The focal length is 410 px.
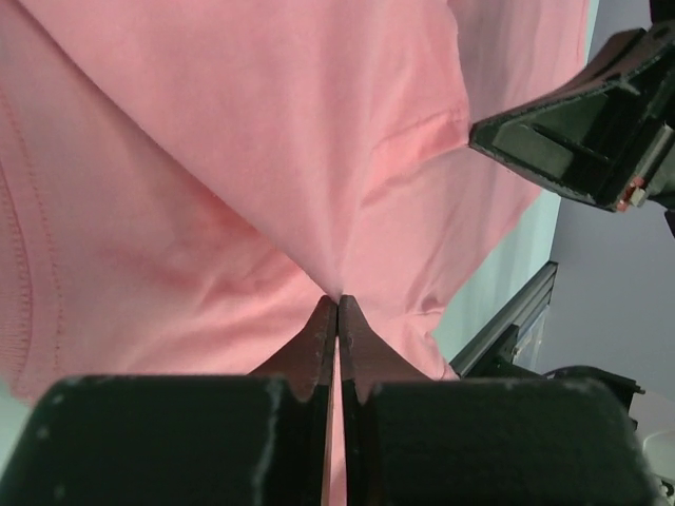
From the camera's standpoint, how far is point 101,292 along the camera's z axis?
0.129 meters

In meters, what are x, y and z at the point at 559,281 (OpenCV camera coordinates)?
(0.380, 0.045, 0.713)

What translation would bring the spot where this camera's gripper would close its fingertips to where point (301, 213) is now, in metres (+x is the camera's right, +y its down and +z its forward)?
(-0.015, -0.036, 0.029)

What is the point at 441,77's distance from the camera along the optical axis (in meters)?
0.256

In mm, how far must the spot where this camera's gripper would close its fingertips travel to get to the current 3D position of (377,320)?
124

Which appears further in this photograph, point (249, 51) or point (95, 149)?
point (249, 51)

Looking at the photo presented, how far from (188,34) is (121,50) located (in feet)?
0.074

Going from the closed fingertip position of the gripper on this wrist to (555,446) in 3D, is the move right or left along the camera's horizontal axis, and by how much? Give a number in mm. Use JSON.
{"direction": "right", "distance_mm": 18}

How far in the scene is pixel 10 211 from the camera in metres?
0.106

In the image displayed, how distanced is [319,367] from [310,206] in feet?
0.356

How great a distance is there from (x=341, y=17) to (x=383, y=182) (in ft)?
0.296

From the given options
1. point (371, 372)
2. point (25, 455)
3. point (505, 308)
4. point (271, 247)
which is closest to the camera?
point (25, 455)

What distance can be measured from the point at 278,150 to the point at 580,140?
0.570ft

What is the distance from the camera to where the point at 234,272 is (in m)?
0.169

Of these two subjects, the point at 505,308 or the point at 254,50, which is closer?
the point at 254,50

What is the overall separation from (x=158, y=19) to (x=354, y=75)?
0.092 metres

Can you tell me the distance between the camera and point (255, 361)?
19.0 cm

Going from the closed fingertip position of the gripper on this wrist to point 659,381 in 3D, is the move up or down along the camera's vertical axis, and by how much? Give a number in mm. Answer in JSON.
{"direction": "down", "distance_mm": 184}

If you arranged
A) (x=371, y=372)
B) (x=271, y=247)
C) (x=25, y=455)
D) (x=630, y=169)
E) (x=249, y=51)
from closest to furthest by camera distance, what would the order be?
(x=25, y=455)
(x=371, y=372)
(x=249, y=51)
(x=271, y=247)
(x=630, y=169)

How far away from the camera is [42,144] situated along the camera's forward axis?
4.26 inches

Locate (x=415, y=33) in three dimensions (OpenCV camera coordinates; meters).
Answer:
(0.041, -0.124, 0.228)

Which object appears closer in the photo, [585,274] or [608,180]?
[608,180]

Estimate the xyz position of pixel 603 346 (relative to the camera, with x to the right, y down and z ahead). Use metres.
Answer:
(0.449, 0.154, 0.698)

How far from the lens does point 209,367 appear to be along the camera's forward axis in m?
0.170

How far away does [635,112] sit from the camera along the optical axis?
22.0cm

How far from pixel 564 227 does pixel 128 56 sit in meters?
0.708

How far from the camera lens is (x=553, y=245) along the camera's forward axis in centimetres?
70.0
